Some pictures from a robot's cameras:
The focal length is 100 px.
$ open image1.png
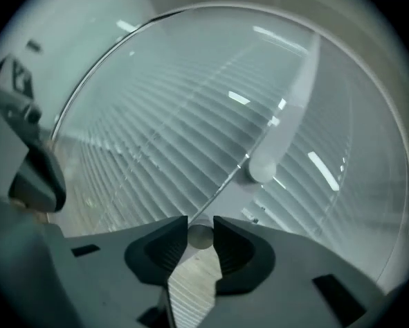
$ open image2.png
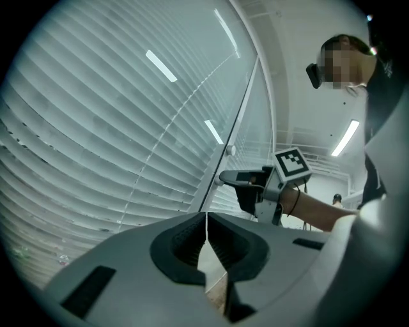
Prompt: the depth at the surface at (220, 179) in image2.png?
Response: approx. 0.228 m

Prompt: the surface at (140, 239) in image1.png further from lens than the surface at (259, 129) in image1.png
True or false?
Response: false

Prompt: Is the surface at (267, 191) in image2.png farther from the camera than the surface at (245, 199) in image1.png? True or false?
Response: true

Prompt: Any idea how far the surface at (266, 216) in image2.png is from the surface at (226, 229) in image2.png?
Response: approx. 0.121 m

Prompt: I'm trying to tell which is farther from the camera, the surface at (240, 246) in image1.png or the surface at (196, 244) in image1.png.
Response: the surface at (196, 244) in image1.png

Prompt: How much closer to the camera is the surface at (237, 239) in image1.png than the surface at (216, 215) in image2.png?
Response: 0.024 m

